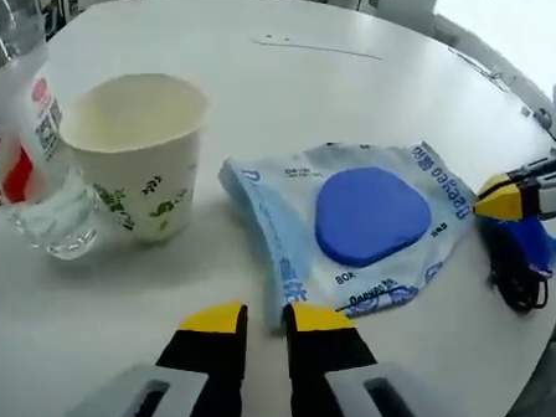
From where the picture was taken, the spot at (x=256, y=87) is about 27.4 centimetres away.
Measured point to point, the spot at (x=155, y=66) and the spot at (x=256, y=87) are 13.9 centimetres apart.
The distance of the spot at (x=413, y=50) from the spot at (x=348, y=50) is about 38.9 centimetres.
